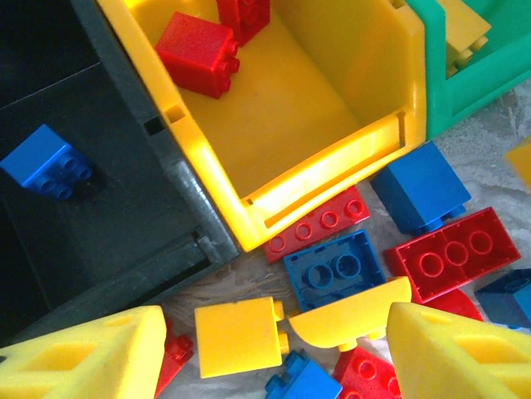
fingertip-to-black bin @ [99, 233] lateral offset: Left: 4 inches
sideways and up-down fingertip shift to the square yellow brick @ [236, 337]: Left: 1 inch, down: 2 inches
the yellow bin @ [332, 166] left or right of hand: Right
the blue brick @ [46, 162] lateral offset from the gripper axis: Left: 5 inches
